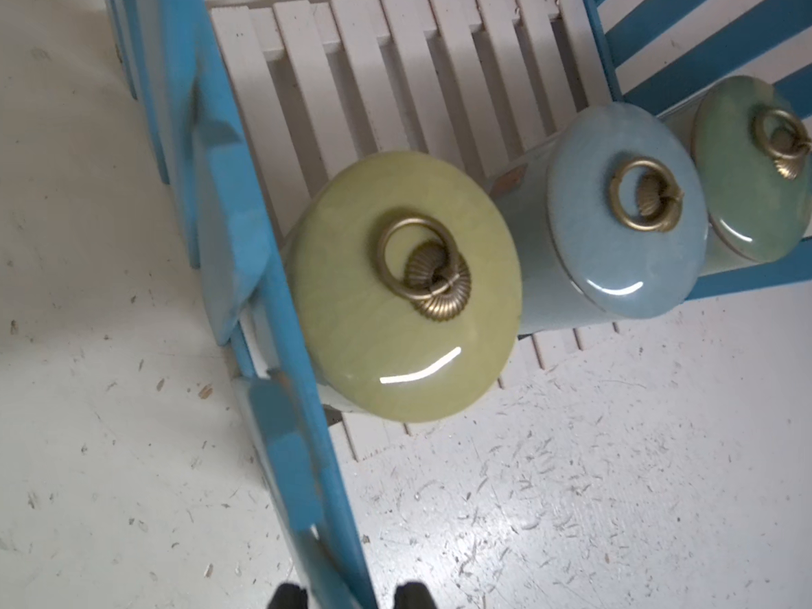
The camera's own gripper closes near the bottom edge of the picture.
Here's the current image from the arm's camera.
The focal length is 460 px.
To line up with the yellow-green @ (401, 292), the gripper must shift right.
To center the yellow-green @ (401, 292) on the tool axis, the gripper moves 1 cm to the right and 4 cm up.
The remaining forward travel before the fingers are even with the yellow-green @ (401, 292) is 6 cm.
